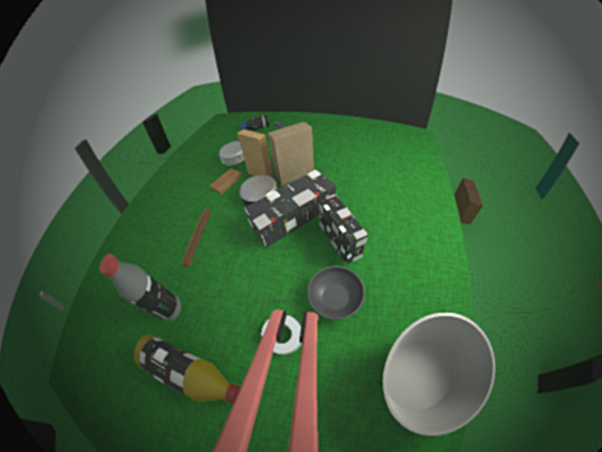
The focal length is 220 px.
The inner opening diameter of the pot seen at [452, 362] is 15.4 cm.
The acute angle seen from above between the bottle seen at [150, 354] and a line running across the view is 13 degrees.
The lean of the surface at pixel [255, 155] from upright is 0 degrees.
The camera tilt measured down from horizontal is 52 degrees.
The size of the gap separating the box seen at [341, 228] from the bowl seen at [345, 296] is 1.9 cm.
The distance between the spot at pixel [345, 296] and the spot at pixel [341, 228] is 11.1 cm.
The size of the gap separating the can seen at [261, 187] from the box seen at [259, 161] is 1.1 cm.
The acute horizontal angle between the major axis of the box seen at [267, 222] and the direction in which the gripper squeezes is 41 degrees.
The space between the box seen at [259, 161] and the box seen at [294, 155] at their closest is 0.9 cm.
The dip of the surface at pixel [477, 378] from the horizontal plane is 76 degrees.
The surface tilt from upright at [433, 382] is 90 degrees.
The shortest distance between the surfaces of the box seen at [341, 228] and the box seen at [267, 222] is 2.0 cm.
